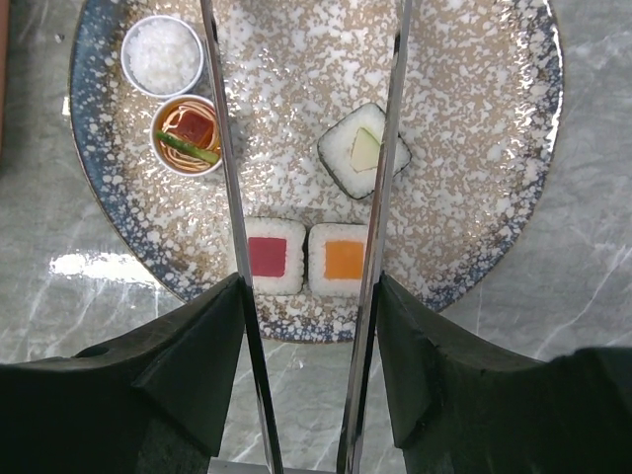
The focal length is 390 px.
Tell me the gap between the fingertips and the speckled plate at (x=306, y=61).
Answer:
13.9 cm.
